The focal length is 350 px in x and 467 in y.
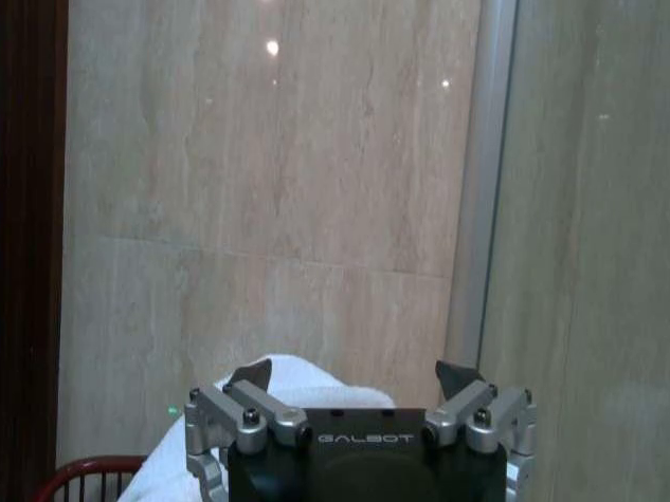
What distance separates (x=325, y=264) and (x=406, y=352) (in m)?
0.15

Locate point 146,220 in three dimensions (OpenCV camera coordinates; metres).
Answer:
(-0.229, -0.028, 0.417)

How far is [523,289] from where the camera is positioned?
0.46 meters

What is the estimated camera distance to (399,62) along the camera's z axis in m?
0.45

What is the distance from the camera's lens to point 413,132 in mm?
461

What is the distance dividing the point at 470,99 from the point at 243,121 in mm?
304

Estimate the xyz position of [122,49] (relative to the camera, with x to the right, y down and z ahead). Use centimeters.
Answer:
(-24.9, -17.7, 40.2)

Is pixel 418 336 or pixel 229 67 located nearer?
pixel 229 67

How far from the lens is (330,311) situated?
18.08 inches

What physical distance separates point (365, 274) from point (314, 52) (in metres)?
0.23

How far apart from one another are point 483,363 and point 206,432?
1.313 ft

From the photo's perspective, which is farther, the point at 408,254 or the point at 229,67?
the point at 408,254

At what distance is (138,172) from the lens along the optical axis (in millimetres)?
412

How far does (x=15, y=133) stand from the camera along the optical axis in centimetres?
37.6

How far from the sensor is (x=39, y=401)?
0.39m

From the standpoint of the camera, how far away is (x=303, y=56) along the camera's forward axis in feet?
1.42

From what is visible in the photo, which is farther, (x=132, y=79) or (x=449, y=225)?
(x=449, y=225)

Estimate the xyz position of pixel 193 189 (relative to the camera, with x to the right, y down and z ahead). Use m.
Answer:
(-0.174, -0.057, 0.423)

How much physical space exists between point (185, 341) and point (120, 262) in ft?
0.35

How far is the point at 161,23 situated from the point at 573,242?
0.54 metres

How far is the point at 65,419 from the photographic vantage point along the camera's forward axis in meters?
0.41
